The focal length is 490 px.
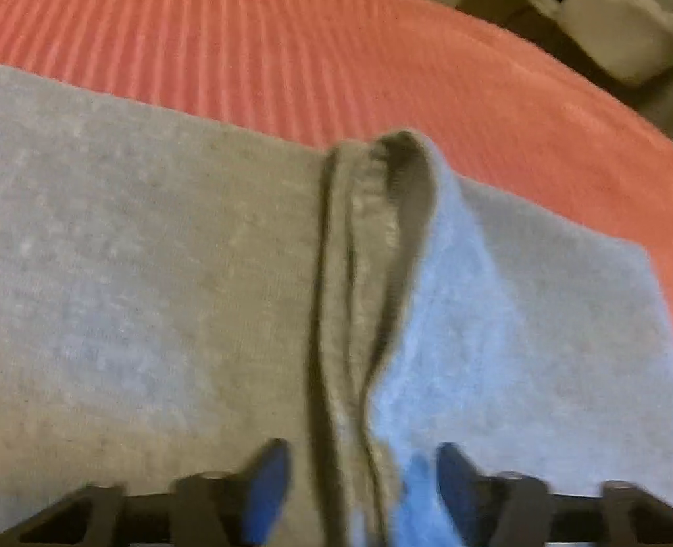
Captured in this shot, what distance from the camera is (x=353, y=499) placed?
135mm

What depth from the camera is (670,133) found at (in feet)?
4.412

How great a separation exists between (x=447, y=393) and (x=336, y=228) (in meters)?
0.075

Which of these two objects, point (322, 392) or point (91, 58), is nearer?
point (322, 392)

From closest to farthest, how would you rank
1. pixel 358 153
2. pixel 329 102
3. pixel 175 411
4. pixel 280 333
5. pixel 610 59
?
pixel 175 411, pixel 280 333, pixel 358 153, pixel 329 102, pixel 610 59

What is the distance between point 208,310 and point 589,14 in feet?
4.856

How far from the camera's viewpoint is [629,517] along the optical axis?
0.071 meters

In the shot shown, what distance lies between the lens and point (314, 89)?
0.976ft

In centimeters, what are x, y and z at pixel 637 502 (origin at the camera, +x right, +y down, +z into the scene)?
(5.9, 4.3, 7.5)

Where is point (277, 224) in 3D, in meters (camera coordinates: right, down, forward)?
(-0.023, -0.019, 0.188)

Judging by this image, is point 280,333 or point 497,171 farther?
point 497,171

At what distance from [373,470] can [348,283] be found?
0.220ft

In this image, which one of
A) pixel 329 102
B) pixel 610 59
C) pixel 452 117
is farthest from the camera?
pixel 610 59

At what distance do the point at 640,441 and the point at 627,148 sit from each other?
47.1cm

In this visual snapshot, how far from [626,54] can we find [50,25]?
4.788ft

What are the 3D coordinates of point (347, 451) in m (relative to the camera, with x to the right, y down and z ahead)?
(0.003, 0.054, 0.142)

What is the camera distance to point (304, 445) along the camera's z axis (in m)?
0.147

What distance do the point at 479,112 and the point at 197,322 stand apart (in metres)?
0.320

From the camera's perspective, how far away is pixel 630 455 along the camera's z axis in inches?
7.59

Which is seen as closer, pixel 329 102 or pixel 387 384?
pixel 387 384

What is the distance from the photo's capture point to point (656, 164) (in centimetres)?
56.0

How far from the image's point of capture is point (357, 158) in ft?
0.689

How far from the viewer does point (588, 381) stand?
0.678 ft
